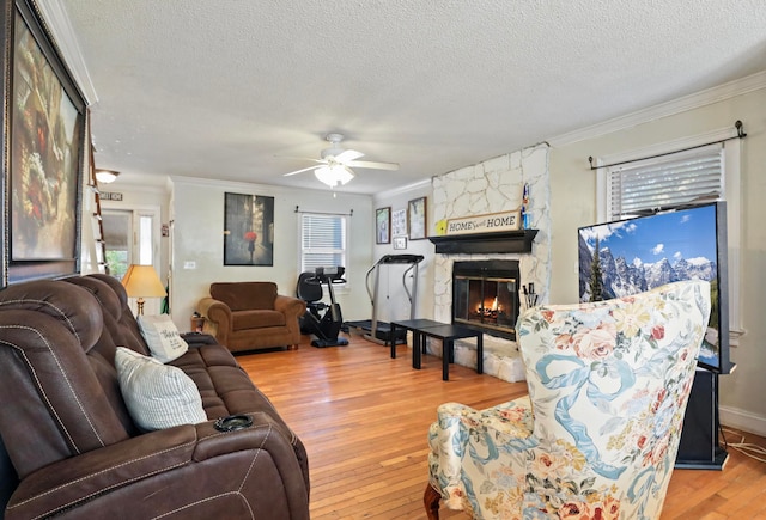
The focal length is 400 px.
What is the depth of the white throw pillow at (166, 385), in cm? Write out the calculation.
Edges: (116, 348), (207, 421)
Physical size ≈ 39.3 cm
Size in the image = √((207 - 116)² + (421 - 348)²) = 117 px
Distance = focal length · physical size / size in the image = 400 · 39.3 / 117 = 134.4 cm
